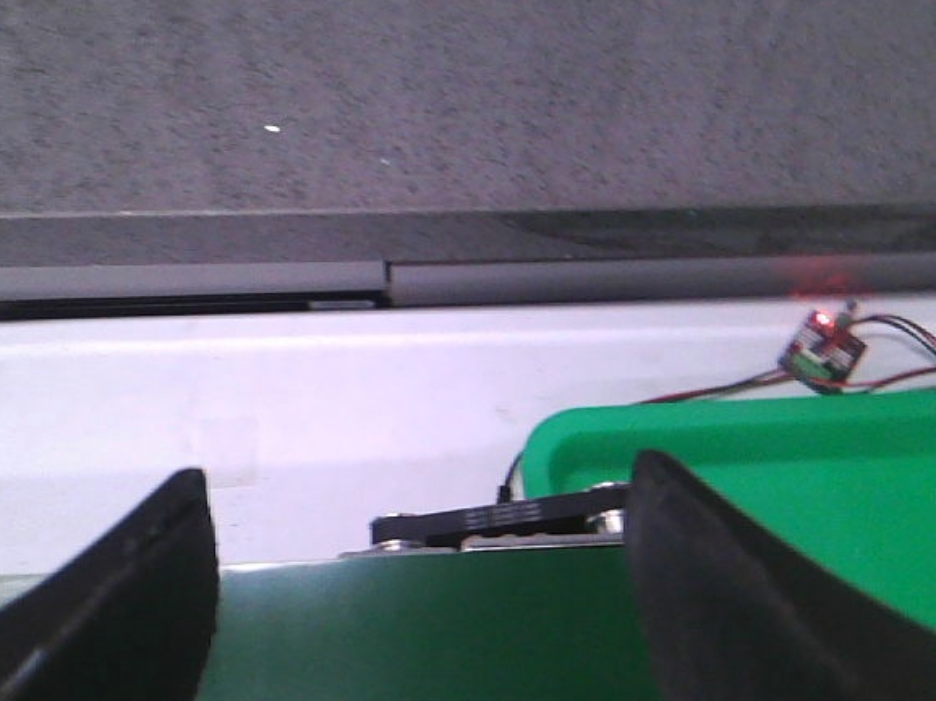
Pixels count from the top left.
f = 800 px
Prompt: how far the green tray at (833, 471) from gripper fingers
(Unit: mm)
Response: 372

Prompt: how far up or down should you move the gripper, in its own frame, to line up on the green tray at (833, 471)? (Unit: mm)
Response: down: 156

